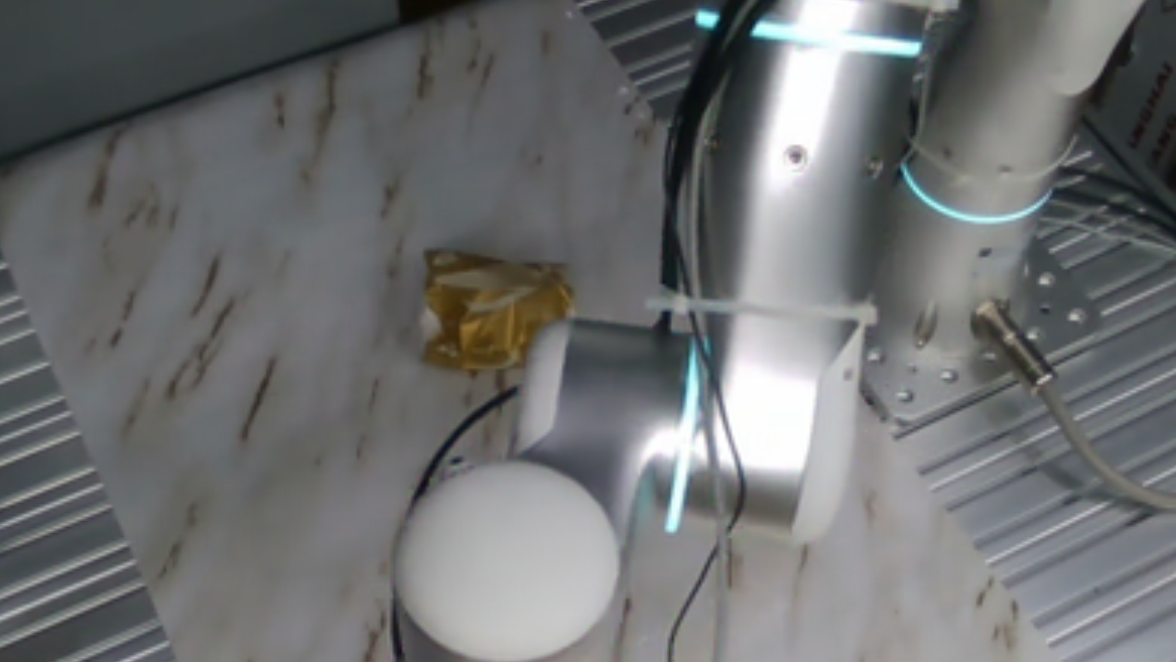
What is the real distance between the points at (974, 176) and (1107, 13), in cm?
16.3
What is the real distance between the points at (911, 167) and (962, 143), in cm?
6.5
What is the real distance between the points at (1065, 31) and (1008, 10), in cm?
4.1
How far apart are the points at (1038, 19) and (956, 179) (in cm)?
16.7
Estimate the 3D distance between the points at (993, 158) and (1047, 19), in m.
0.14
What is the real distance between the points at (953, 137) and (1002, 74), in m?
0.07
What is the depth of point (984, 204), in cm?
107.1
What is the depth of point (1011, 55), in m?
0.95
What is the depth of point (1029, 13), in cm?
90.7
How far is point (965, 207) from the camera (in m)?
1.08
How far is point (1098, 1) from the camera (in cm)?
88.9
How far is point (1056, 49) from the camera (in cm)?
92.4
